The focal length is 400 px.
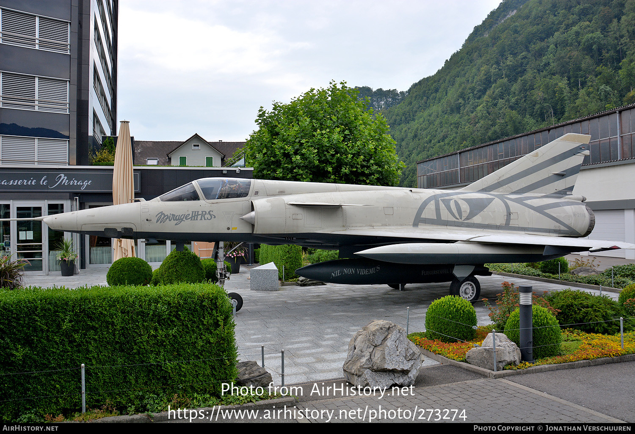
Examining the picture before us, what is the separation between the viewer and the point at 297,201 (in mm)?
10719

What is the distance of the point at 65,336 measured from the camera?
15.8 ft

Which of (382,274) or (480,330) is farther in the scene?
(382,274)

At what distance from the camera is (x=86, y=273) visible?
20.1m

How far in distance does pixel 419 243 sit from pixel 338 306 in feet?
9.82

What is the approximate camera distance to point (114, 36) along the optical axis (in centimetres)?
4428

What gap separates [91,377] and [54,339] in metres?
0.64

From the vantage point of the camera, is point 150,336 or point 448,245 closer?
point 150,336

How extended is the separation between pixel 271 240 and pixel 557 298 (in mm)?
7142

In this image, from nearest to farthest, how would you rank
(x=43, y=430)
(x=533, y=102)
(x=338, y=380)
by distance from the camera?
(x=43, y=430)
(x=338, y=380)
(x=533, y=102)

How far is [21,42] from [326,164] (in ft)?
60.4

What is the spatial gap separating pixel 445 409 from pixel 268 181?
7779 mm

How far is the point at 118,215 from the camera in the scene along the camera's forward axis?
9.98 m

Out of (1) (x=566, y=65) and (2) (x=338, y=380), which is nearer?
(2) (x=338, y=380)

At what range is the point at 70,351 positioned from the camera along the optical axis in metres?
4.82

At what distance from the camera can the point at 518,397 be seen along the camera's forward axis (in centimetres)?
529

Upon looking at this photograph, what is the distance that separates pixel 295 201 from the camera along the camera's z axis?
423 inches

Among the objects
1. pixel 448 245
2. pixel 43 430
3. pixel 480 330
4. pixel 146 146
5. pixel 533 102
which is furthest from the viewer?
pixel 533 102

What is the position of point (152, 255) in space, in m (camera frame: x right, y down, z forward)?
(-9.26, 2.18, 22.42)

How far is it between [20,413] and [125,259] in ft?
27.6

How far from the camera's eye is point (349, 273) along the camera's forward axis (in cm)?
1135

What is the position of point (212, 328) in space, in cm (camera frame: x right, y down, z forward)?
(-138, 147, 527)

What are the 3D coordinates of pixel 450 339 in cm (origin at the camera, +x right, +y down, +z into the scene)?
(258, 237, 773)
